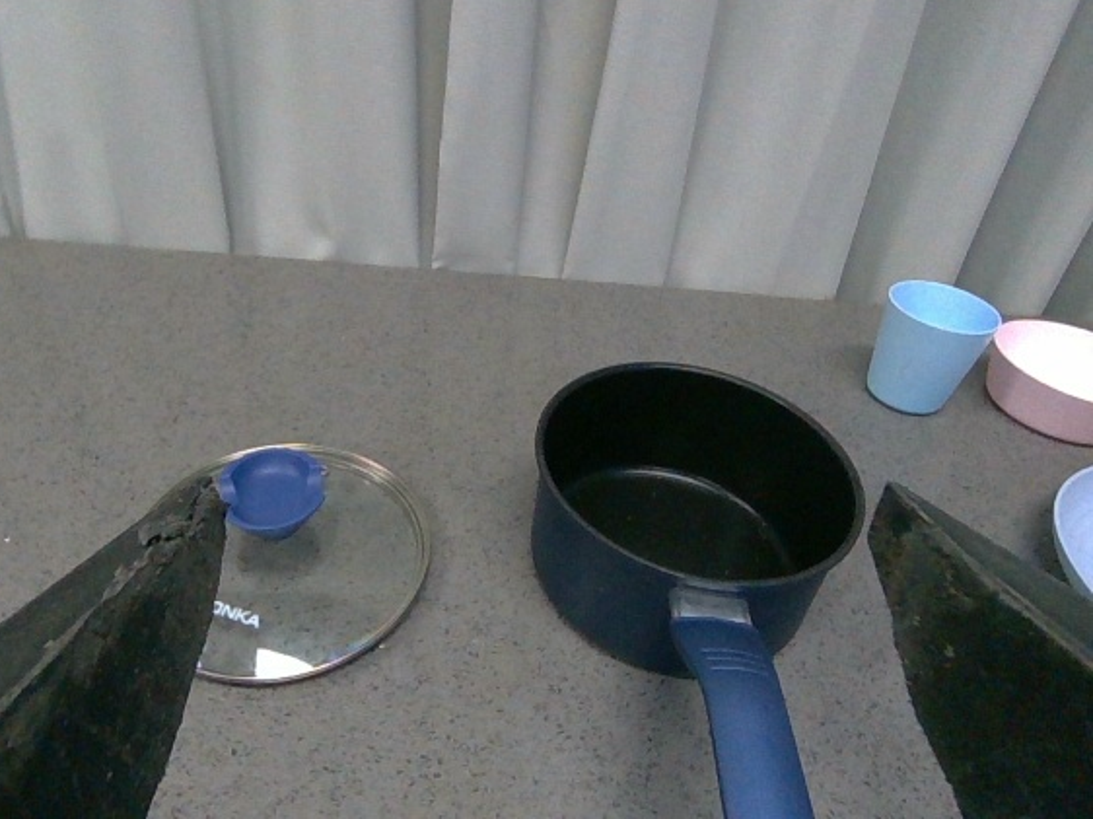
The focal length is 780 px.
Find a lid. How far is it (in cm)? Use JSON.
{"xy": [317, 584], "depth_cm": 42.0}
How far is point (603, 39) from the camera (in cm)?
62.6
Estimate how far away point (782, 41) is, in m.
0.612
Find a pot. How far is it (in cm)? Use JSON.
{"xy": [697, 502], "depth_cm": 48.1}
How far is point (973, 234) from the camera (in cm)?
70.1
